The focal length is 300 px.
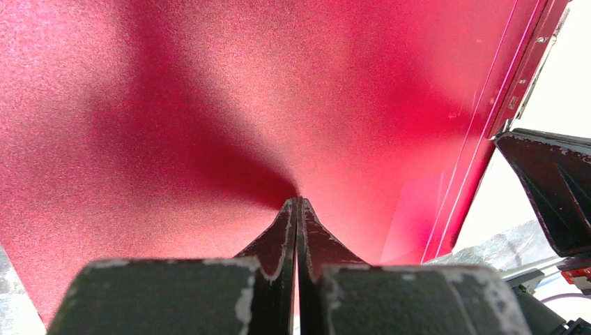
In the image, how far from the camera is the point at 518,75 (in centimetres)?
19.1

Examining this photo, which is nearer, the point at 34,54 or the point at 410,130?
the point at 34,54

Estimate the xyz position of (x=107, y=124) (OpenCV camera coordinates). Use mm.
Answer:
(-63, -14, 97)

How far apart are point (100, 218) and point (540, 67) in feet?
0.861

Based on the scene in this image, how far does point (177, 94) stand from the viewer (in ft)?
0.338

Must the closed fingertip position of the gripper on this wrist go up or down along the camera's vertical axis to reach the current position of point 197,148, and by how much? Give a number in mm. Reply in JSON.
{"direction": "up", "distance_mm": 26}

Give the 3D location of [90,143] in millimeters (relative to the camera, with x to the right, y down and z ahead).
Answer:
(-68, -8, 98)

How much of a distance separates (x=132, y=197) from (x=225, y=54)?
6.3 centimetres

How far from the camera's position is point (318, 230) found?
10.2cm

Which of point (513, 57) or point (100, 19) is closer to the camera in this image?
point (100, 19)

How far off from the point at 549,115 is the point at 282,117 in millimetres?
239

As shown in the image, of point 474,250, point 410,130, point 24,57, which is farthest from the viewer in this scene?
point 474,250

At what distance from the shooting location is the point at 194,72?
0.335 ft

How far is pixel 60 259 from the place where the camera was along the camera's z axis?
110 millimetres

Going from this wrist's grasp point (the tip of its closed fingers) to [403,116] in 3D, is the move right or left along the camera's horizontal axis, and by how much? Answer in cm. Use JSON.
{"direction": "right", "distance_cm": 5.7}

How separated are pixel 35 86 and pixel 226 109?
0.181ft

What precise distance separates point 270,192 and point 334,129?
0.042 meters

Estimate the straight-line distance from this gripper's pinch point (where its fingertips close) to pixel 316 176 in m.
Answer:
0.018

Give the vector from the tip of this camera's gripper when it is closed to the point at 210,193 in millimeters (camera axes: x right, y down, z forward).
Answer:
(-36, -8, -22)

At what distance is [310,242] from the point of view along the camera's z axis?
91 mm

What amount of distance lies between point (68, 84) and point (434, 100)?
163 mm

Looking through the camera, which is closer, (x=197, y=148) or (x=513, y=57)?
(x=197, y=148)

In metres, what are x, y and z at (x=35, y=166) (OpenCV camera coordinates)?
(-0.083, -0.001, 0.093)

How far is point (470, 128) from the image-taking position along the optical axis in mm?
195

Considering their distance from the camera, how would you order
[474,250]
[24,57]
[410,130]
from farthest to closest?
1. [474,250]
2. [410,130]
3. [24,57]

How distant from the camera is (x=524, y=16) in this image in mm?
170

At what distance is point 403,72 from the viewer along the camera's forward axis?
14.6 cm
